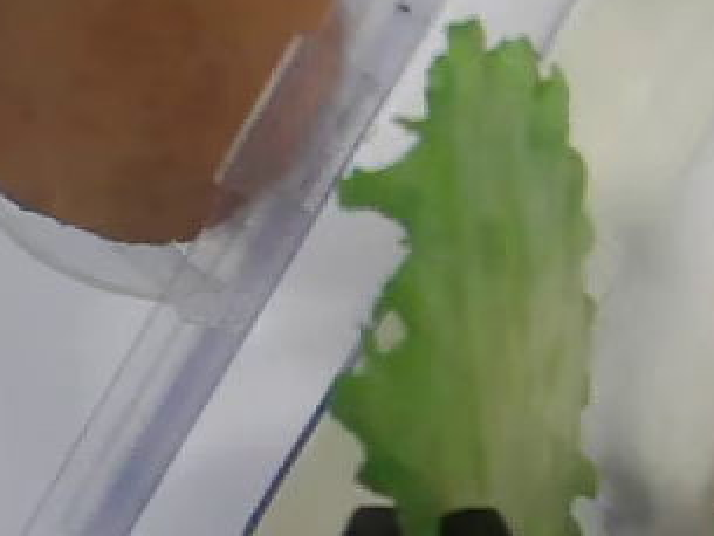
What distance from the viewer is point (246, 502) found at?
11.20 inches

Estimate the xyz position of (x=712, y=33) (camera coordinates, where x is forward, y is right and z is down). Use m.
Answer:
(0.227, 0.071, -0.047)

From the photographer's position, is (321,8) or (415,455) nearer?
(415,455)

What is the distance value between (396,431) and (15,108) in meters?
0.143

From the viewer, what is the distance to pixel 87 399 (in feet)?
1.075

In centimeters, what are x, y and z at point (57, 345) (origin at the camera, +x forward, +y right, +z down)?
(34.0, -8.7, 2.3)

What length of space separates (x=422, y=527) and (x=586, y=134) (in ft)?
0.429

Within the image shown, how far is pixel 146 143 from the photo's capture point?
25.7cm

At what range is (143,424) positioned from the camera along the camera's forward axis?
1.021 feet

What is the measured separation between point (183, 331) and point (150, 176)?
6.0 cm

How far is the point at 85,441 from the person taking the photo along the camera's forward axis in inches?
12.78

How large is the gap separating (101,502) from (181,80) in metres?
0.125

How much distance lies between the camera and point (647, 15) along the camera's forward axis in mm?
228

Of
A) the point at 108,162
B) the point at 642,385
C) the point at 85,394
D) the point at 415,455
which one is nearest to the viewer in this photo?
the point at 415,455

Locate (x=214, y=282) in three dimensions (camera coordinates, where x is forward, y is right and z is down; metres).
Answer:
(0.303, -0.037, 0.004)

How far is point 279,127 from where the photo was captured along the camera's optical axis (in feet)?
0.898

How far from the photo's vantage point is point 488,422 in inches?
5.35

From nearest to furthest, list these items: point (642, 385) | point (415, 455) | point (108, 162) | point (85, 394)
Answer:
point (415, 455) < point (642, 385) < point (108, 162) < point (85, 394)

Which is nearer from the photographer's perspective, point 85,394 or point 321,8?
point 321,8

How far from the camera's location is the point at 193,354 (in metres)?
0.305

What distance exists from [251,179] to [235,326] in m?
0.043

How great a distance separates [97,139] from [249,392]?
3.04 inches
